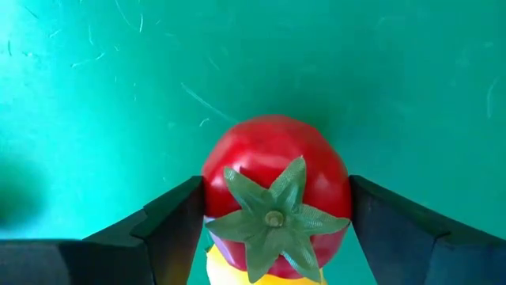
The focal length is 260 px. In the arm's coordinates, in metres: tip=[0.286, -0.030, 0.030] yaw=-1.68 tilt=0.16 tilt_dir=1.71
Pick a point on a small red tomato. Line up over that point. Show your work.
Small red tomato: pixel (276, 197)
Going straight down, the gripper lands at: (278, 189)
Offset right in the image ≈ 0.001 m
Offset up in the image ≈ 0.012 m (measured parallel to the ground, though from here the point appears below the landing spot)
Image right, in the arm's axes = (cos(yaw), sin(yaw)) = (cos(-1.68), sin(-1.68)) = (-0.109, -0.994)
Image up, in the arm's axes = (-sin(yaw), cos(yaw)) = (0.994, -0.109)
Move = offset right × image right + offset up × image up = 0.001 × (-0.109, -0.994) + 0.012 × (0.994, -0.109) = (0.012, -0.002) m
Target = tip + move = (0.286, -0.030) + (0.012, -0.002) = (0.298, -0.032) m
Length of the move = √(0.012² + (-0.002)²) = 0.012 m
Lined up already (within 0.02 m)? 0.012 < 0.02, so yes
